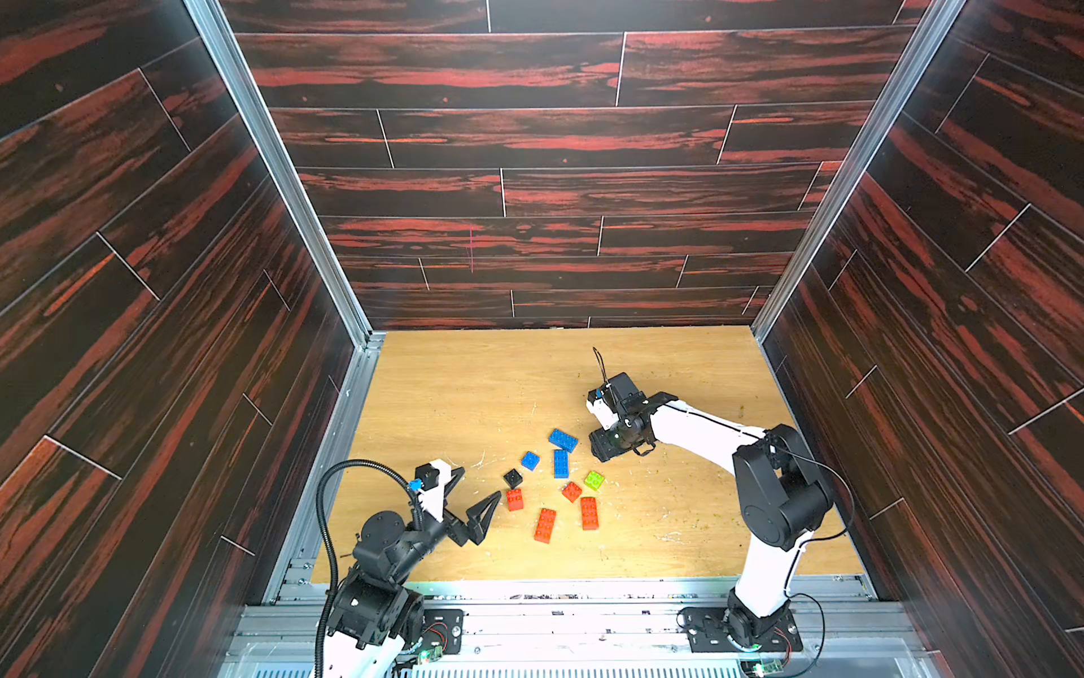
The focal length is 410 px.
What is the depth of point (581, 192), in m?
0.906
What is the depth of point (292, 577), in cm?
83.8
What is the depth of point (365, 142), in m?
0.830
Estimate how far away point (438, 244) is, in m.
1.011
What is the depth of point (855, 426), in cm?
87.4
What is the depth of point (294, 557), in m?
0.867
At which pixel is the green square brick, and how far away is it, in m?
(593, 479), 0.924 m
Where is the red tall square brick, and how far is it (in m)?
(516, 498), 0.879 m
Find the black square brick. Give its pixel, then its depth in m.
(512, 477), 0.924 m
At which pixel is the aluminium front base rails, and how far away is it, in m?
(514, 628), 0.762 m
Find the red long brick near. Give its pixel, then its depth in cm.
(542, 533), 85.0 cm
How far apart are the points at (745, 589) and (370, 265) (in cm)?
105.9
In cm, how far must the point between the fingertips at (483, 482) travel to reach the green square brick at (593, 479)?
29.1
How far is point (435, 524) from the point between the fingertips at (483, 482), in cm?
11.5
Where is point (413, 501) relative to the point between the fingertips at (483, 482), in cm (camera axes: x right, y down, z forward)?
-9.1, 0.1, -10.9
